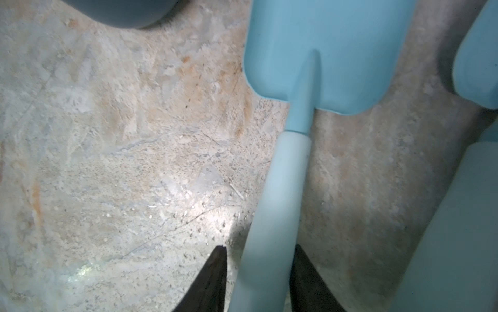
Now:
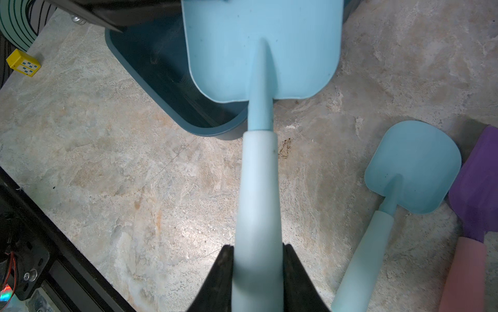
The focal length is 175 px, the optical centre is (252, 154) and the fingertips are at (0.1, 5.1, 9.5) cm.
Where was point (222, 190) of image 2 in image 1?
[141, 134]
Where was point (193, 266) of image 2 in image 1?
[105, 275]
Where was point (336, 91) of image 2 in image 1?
out of view
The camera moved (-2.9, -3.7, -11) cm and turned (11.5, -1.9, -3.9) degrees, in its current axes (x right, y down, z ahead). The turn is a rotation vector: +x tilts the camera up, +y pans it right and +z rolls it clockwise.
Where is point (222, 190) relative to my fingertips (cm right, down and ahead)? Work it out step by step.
In image 1: (141, 134)
Lens distortion: small
Corrected for the turn = (141, 134) rotated by (-11.5, 1.9, 3.9) degrees = (150, 162)
Shift in x = 150 − 222 = -72 px
Pixels from centre = 150 − 252 = -102 px
Depth = (focal length × move right − pixels from centre × move ahead) ÷ shift = (175 × (-2.9) − (-102) × (-11)) ÷ (-72) = (-507.5 − 1122) ÷ (-72) = -1629.5 ÷ (-72) = 22.6 cm
Right of the camera ≈ -3.8 cm
Down from the camera ≈ 4.3 cm
Offset = (right, down, depth) − fingertips = (-3.8, 4.3, 22.6) − (0.1, 5.1, 9.5) = (-3.9, -0.8, 13.1) cm
Between the fingers? no
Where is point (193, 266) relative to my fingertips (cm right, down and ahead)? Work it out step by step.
In image 1: (105, 275)
Lens distortion: small
Corrected for the turn = (105, 275) rotated by (-11.5, 1.9, 3.9) degrees = (80, 318)
Shift in x = 80 − 193 = -113 px
Pixels from centre = 80 − 252 = -172 px
Depth = (focal length × move right − pixels from centre × move ahead) ÷ shift = (175 × (-2.9) − (-172) × (-11)) ÷ (-113) = (-507.5 − 1892) ÷ (-113) = -2399.5 ÷ (-113) = 21.2 cm
Right of the camera ≈ -7.1 cm
Down from the camera ≈ 12.7 cm
Offset = (right, down, depth) − fingertips = (-7.1, 12.7, 21.2) − (0.1, 5.1, 9.5) = (-7.2, 7.6, 11.7) cm
Between the fingers? no
